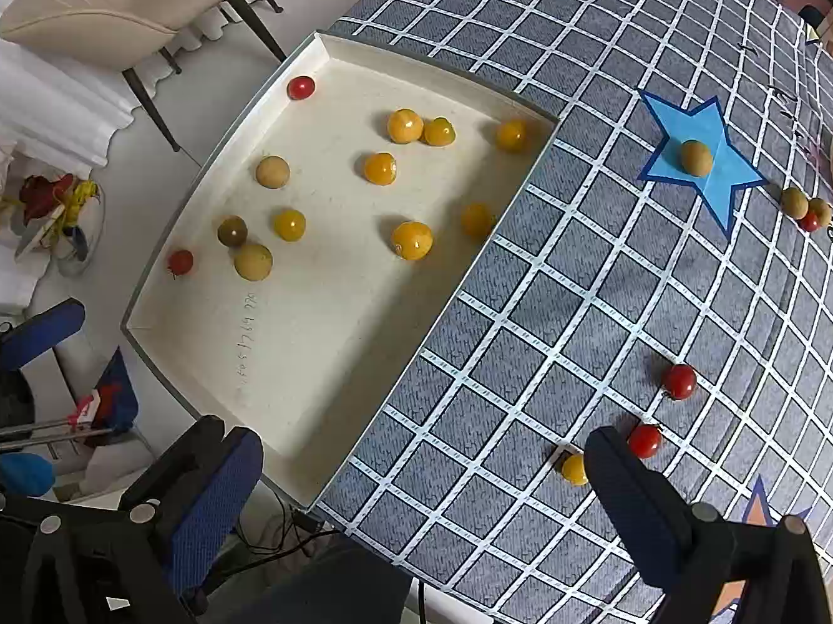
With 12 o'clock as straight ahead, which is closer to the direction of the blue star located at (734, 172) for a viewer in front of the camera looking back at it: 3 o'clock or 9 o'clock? 9 o'clock
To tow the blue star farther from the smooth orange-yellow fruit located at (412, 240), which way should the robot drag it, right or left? right
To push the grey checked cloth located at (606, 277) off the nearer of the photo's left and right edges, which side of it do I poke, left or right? left
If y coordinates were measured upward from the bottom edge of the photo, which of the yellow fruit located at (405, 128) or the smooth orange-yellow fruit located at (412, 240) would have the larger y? the yellow fruit
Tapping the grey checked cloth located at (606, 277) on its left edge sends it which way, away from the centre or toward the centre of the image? away from the centre
